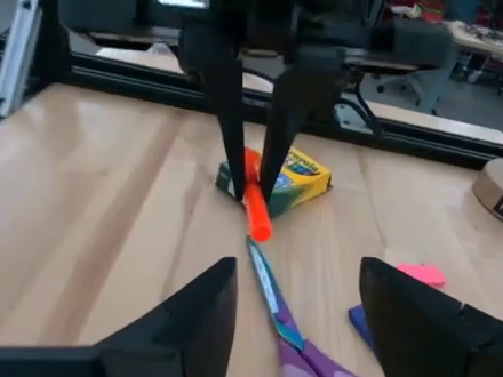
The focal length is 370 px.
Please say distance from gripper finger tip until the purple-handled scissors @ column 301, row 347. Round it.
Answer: Estimated at 0.16 meters.
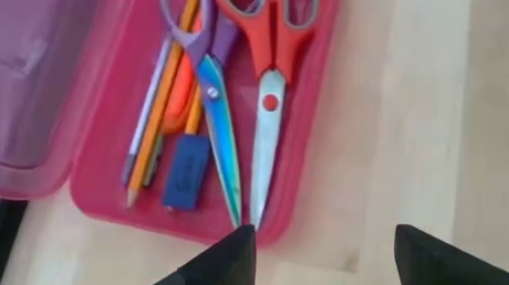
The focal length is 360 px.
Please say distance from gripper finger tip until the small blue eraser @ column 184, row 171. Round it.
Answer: Estimated at 0.15 meters.
